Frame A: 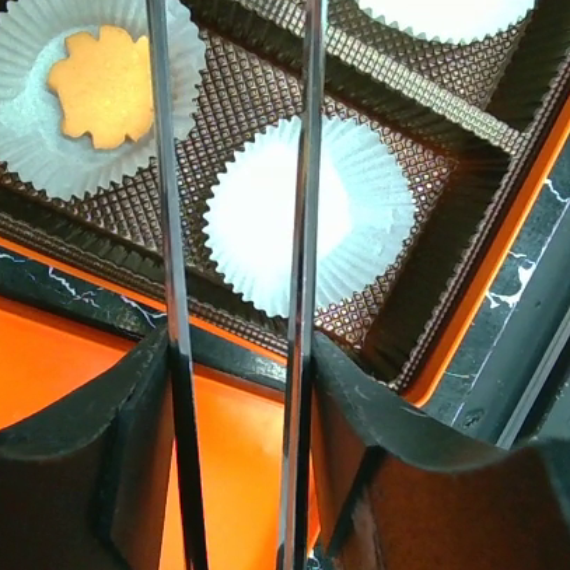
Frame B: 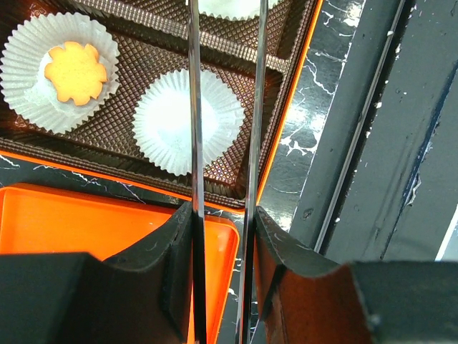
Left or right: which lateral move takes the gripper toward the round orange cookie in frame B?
Left
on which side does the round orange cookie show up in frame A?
Left
